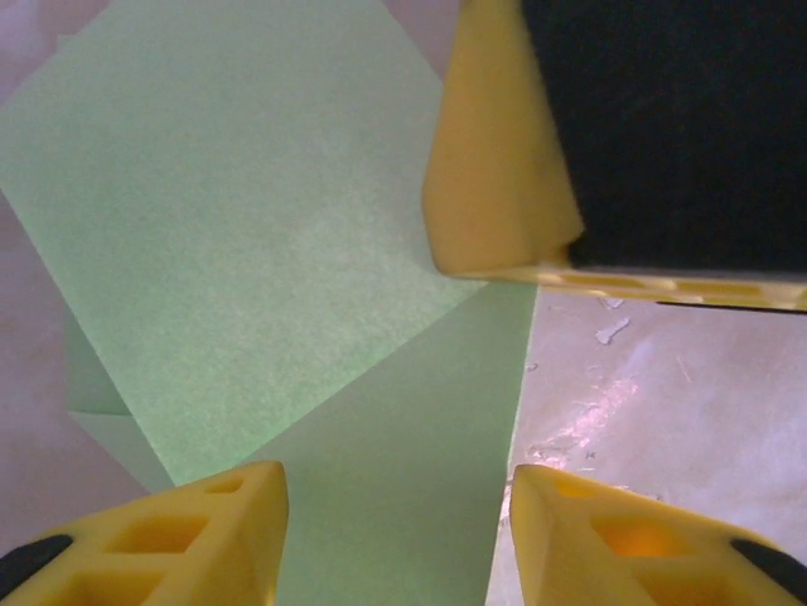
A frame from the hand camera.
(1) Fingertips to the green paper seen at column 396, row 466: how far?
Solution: 0.5 centimetres away.
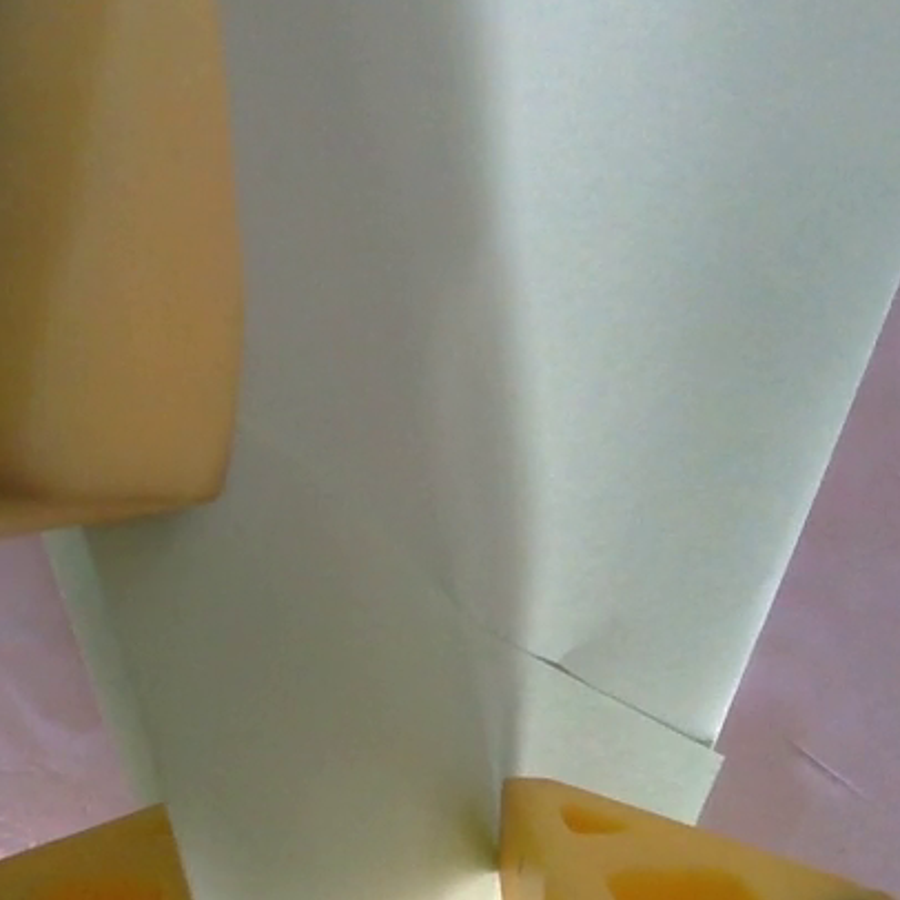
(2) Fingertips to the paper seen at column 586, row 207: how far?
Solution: 7.7 centimetres away.
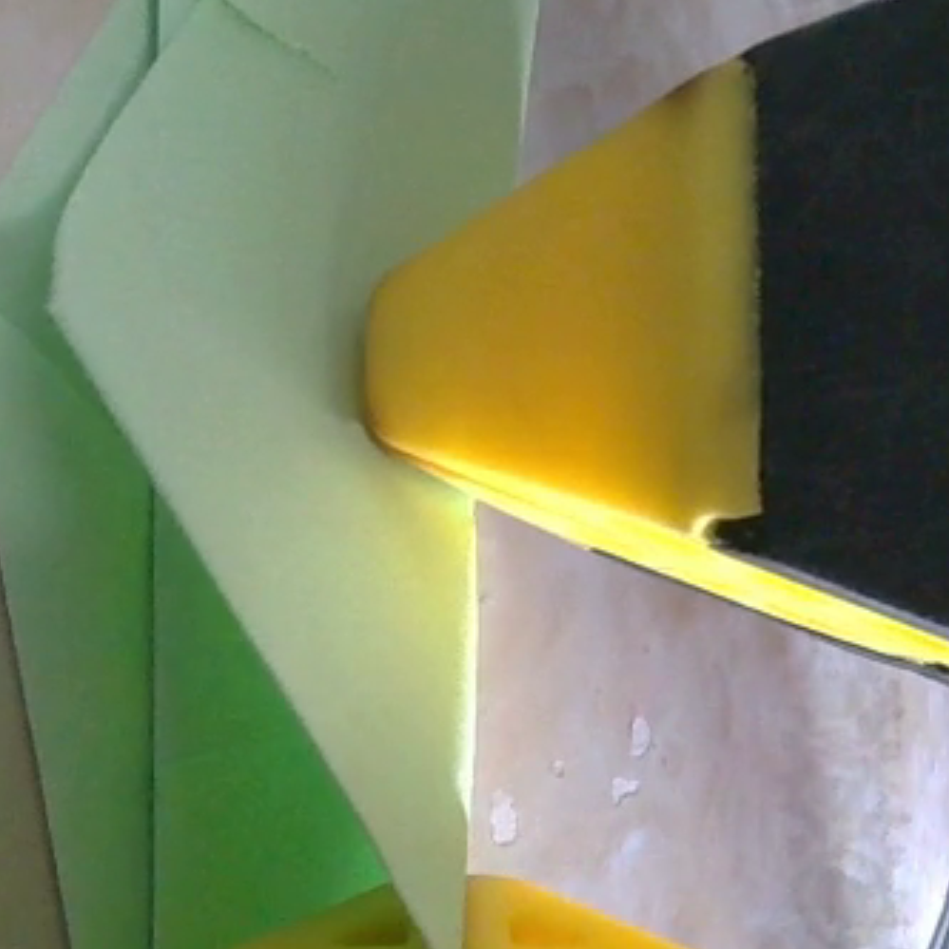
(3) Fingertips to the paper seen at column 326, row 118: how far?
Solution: 7.6 centimetres away.
